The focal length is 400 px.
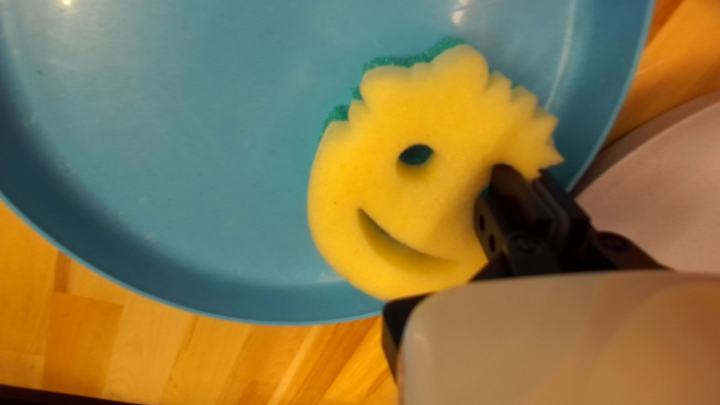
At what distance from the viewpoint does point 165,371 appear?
25.5 centimetres

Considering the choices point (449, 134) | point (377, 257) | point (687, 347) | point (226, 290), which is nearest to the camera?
point (687, 347)

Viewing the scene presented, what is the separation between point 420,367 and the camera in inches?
2.62

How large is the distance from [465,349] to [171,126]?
15.0cm

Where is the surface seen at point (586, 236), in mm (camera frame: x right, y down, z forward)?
(66, 10, 114)

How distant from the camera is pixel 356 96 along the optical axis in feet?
0.479

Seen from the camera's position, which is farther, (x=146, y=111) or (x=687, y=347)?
(x=146, y=111)

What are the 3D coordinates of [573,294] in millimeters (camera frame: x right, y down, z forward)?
(41, 18, 75)

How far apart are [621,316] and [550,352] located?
17 millimetres

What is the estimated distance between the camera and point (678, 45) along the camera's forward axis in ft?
0.573

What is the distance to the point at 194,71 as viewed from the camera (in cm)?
15.7

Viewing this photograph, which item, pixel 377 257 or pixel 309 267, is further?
pixel 309 267

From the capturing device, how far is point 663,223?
226mm

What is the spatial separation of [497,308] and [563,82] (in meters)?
0.138

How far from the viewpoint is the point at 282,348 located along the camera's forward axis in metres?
0.256

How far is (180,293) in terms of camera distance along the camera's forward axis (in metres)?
0.195

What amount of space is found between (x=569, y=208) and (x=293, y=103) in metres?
0.111

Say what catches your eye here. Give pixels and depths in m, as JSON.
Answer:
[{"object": "smiling sponge", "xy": [428, 199], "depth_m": 0.152}]
